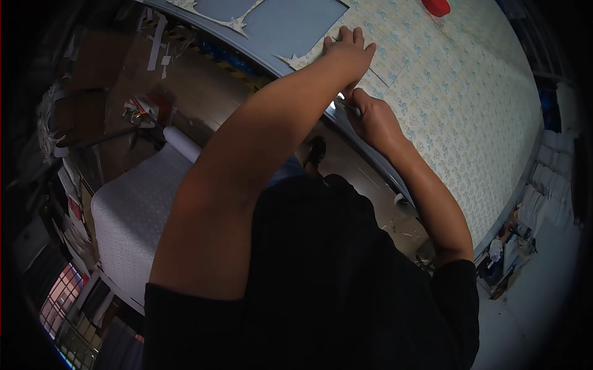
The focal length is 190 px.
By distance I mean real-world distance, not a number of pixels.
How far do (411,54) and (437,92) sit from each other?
0.121 m

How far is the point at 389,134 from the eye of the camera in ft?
0.909

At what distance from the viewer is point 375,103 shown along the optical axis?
0.267 meters

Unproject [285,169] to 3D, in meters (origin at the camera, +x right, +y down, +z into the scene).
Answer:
(-0.037, -0.042, 0.623)

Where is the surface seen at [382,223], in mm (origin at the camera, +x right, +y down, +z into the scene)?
(747, 359, 1504)

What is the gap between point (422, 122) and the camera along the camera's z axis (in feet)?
1.246

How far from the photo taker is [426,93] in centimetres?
35.3

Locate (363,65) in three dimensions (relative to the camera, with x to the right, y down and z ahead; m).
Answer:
(0.116, -0.203, 0.269)

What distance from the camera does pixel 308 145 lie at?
50.30 inches

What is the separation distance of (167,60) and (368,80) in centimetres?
150.6

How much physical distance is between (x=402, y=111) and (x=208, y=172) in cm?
42.6

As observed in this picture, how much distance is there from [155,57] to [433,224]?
1.936m

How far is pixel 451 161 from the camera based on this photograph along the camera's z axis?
411 millimetres

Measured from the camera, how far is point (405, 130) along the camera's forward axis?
38.9cm

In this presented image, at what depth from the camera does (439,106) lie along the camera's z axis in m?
0.361

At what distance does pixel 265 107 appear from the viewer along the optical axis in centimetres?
16.8

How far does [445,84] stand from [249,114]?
1.674ft
